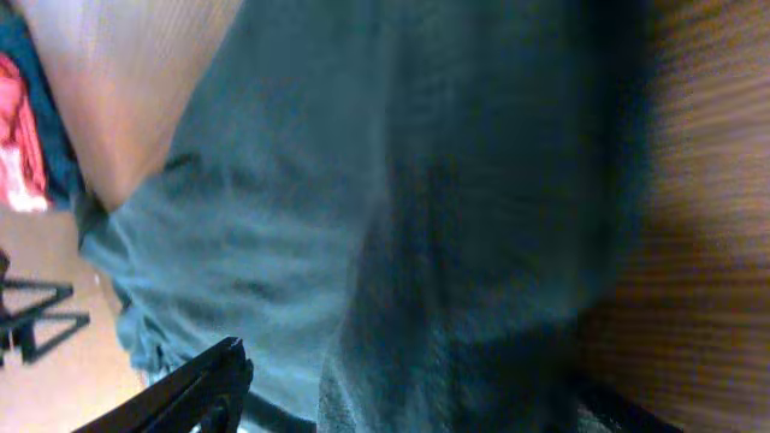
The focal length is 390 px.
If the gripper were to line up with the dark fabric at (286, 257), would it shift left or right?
left
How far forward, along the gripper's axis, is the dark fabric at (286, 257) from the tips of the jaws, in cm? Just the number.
6.3
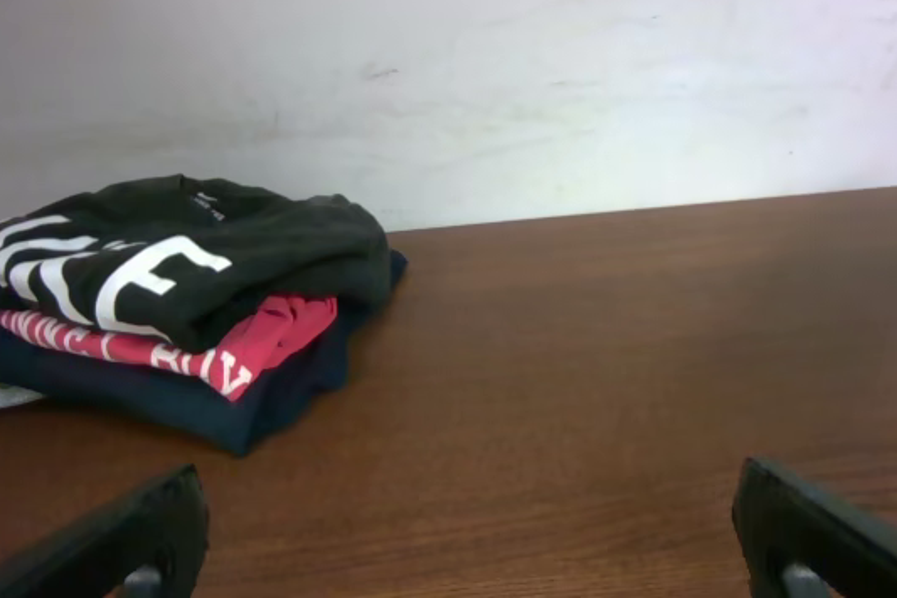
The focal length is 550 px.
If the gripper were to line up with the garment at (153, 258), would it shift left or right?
left
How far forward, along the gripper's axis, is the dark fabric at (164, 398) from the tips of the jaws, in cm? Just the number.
19.8
